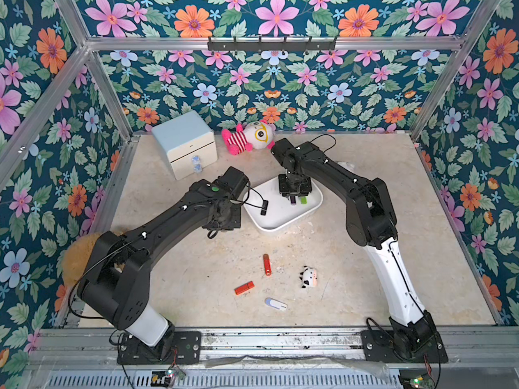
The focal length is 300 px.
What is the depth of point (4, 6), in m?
0.678
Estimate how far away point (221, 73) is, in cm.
106.0
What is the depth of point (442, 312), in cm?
81.2
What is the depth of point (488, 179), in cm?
89.2
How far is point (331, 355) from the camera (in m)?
0.741
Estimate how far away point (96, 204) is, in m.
1.068
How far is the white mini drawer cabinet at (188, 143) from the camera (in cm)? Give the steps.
Real span ≈ 20.1 cm
Edges: (174, 117), (201, 169)
Span in the image = √((201 - 174)² + (169 - 117)²) = 59 px
Depth = focal length · real span / span in the image = 300 · 20.1 / 59 = 102.2 cm
